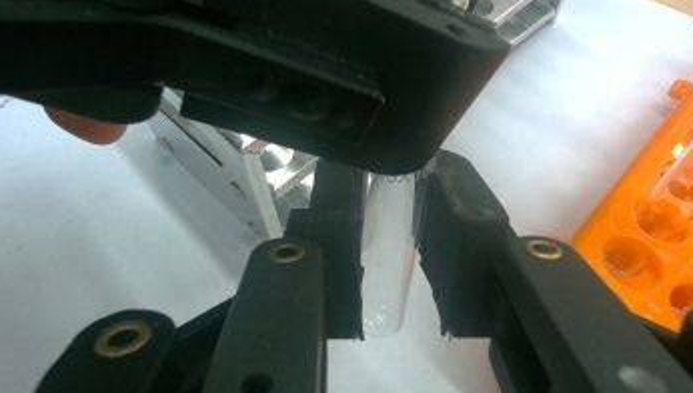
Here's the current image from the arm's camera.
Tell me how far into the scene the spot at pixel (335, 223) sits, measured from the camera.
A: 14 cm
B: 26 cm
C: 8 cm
C
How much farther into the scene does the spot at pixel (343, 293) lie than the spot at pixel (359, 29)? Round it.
3 cm
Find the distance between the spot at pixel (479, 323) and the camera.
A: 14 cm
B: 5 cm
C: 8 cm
C
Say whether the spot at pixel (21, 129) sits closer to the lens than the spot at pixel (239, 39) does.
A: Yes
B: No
B
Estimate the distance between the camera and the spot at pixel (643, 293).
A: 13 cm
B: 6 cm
A
